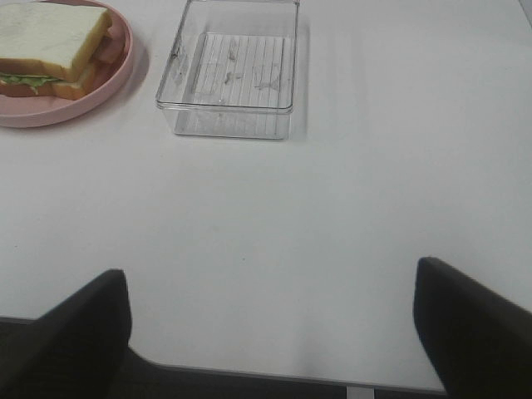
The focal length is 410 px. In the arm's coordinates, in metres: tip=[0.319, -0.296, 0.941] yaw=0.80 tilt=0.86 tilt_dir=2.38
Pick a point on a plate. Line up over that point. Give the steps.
Plate: pixel (22, 111)
Spot straight below the gripper: (263, 364)
Gap right in the image ≈ -0.252 m
Gap up in the image ≈ 0.250 m
Image right, in the arm's axes = (cos(yaw), sin(yaw)) = (cos(0.80), sin(0.80)) = (0.697, 0.717)
Image up, in the arm's axes = (-sin(yaw), cos(yaw)) = (-0.717, 0.697)
Move = gap right × image right + gap up × image up = -0.252 × (0.697, 0.717) + 0.250 × (-0.717, 0.697) = (-0.355, -0.006) m
New position = tip + move = (0.319, -0.296) + (-0.355, -0.006) = (-0.036, -0.302) m
Distance to move = √((-0.355)² + (-0.006)²) = 0.355 m
Lined up to begin with (within 0.02 m)? 0.355 ≥ 0.02, so no
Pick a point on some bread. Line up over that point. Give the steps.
Bread: pixel (60, 54)
Spot straight below the gripper: (263, 364)
Gap right in the image ≈ -0.209 m
Gap up in the image ≈ 0.297 m
Image right, in the arm's axes = (cos(yaw), sin(yaw)) = (cos(0.80), sin(0.80)) = (0.697, 0.717)
Image up, in the arm's axes = (-sin(yaw), cos(yaw)) = (-0.717, 0.697)
Move = gap right × image right + gap up × image up = -0.209 × (0.697, 0.717) + 0.297 × (-0.717, 0.697) = (-0.359, 0.057) m
New position = tip + move = (0.319, -0.296) + (-0.359, 0.057) = (-0.040, -0.239) m
Distance to move = √((-0.359)² + 0.057²) = 0.363 m
Lined up to begin with (within 0.02 m)? 0.363 ≥ 0.02, so no
